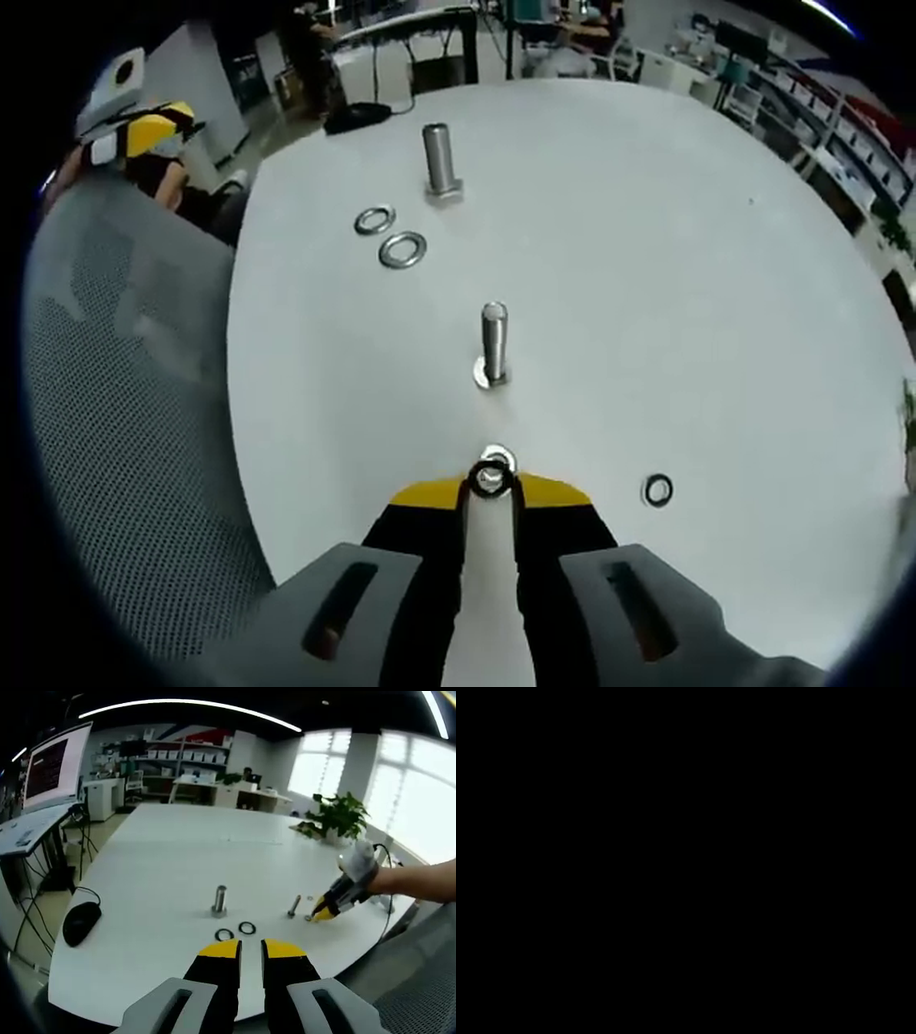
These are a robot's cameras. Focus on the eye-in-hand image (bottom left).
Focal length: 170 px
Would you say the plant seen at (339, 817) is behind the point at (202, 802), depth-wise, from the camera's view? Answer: no
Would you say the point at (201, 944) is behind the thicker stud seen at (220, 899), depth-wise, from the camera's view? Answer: no
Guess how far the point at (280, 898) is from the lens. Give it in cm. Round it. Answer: 41
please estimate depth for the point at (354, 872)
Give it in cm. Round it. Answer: 25
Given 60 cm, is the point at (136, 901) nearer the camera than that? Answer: yes
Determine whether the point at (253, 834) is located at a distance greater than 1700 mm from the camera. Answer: no
